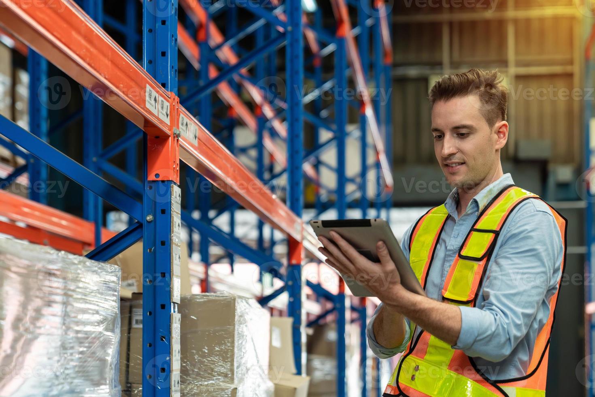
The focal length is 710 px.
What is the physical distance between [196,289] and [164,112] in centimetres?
926

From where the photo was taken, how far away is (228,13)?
10969 mm

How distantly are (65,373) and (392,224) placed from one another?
608 inches

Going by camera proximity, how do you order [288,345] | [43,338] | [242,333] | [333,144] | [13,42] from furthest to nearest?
[333,144], [13,42], [288,345], [242,333], [43,338]

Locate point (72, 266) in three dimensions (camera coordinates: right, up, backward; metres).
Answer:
(-0.71, -0.22, -2.23)

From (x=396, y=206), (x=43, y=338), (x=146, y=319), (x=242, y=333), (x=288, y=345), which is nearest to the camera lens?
(x=43, y=338)

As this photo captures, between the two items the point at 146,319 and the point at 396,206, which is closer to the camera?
the point at 146,319

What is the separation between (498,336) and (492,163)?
621mm

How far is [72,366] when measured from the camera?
216 cm

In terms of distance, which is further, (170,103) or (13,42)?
(13,42)

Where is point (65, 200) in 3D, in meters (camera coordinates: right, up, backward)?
(-5.86, -0.06, -17.89)

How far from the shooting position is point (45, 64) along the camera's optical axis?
6.79 m

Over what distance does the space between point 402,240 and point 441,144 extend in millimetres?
499

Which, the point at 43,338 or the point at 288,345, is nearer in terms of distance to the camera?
the point at 43,338

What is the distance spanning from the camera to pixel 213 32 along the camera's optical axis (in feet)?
29.4

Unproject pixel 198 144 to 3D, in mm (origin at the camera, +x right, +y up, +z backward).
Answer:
(-447, 242, -3201)

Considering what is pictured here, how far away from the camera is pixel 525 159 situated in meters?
16.3

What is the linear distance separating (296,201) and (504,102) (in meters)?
3.40

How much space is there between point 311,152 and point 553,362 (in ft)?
33.9

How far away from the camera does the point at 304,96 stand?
11766mm

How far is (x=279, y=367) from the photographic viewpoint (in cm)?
481

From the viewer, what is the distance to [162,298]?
8.72ft

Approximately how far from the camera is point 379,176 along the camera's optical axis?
1259 cm
